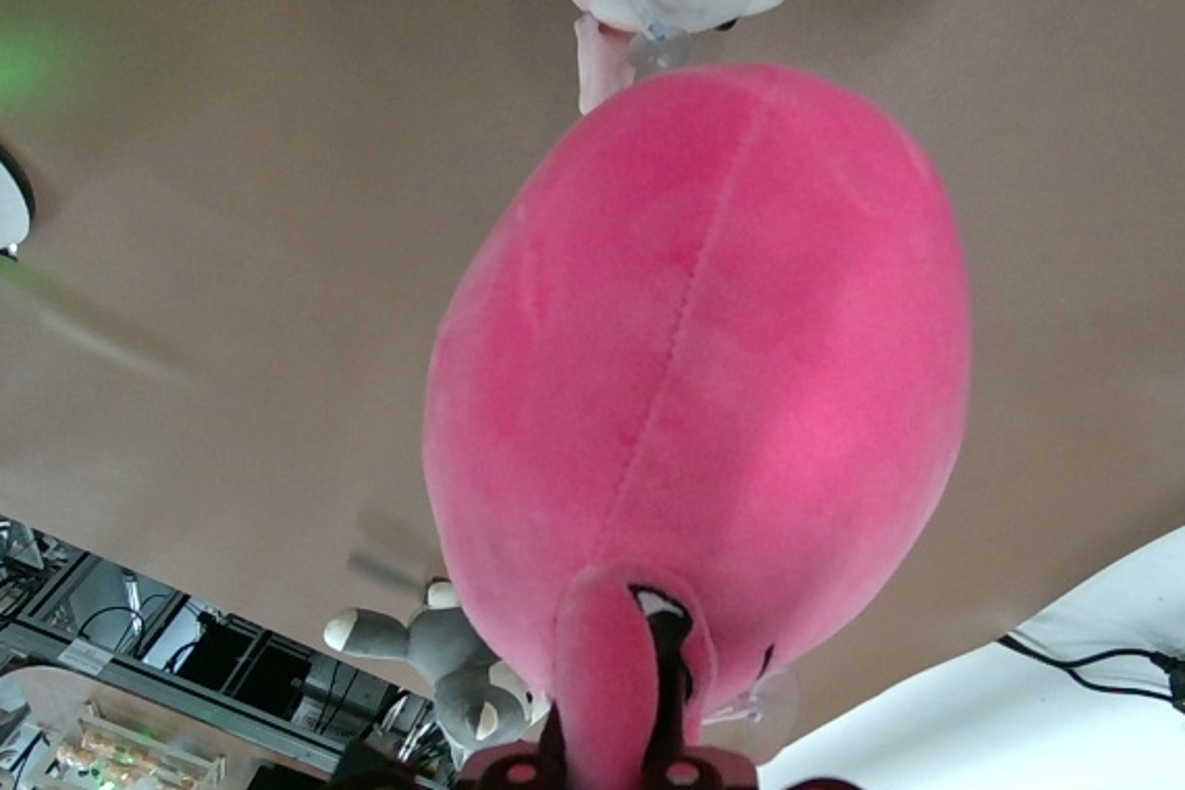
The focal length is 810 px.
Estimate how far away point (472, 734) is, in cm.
91.1
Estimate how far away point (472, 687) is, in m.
0.921
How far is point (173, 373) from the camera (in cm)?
77.6
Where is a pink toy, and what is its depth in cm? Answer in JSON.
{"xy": [699, 371], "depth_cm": 15.7}
